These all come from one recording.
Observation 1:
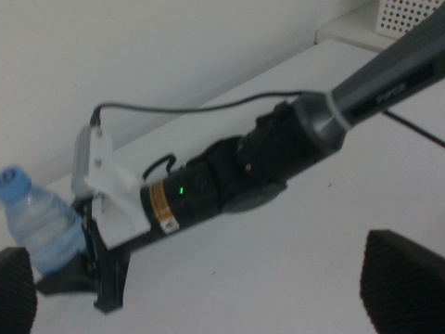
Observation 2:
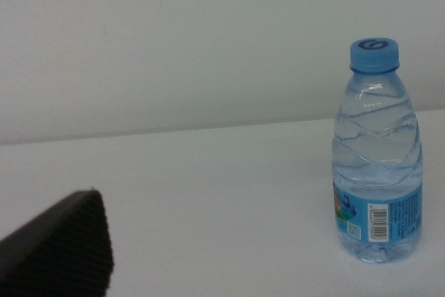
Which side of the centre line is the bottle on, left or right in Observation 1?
left
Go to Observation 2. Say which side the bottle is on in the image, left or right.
right
